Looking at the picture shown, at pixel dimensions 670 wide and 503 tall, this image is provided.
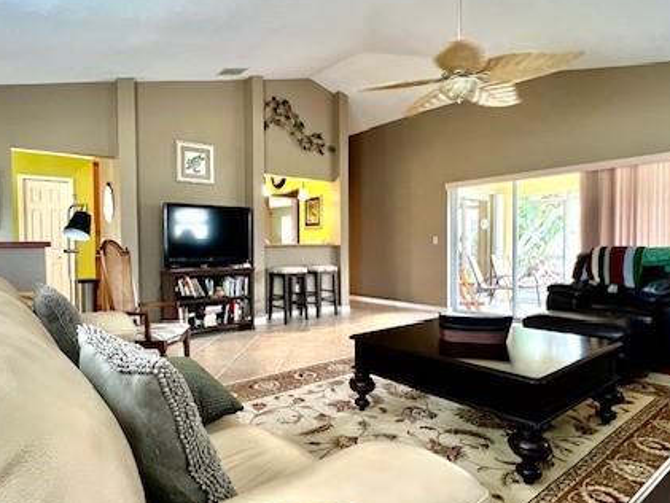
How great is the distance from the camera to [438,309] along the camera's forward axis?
695cm

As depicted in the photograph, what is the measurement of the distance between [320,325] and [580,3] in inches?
154

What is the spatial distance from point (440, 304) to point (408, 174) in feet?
6.78

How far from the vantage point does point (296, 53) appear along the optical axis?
5.11 metres

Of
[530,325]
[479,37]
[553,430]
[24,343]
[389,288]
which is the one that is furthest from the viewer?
[389,288]

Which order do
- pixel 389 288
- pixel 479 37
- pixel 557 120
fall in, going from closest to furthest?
pixel 479 37 → pixel 557 120 → pixel 389 288

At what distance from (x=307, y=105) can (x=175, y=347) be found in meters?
3.81

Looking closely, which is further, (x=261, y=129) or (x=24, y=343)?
(x=261, y=129)

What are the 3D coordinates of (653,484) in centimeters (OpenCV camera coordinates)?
(68, 51, 109)

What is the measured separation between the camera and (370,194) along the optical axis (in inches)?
320

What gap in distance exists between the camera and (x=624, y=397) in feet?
10.2

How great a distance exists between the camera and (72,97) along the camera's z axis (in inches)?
184

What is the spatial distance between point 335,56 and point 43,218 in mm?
4173

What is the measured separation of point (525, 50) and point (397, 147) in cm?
315

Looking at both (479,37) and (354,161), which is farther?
(354,161)

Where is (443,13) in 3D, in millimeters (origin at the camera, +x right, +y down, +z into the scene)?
(879, -1989, 4060)

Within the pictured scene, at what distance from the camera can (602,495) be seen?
1907 millimetres

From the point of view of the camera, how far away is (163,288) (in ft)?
16.9

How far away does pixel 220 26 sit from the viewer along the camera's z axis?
12.5 ft

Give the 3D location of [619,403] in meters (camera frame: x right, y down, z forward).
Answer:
(1.68, 0.91, 2.98)

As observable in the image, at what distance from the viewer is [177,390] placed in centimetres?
89

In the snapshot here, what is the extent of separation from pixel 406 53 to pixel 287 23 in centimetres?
167

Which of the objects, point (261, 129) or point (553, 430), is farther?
point (261, 129)
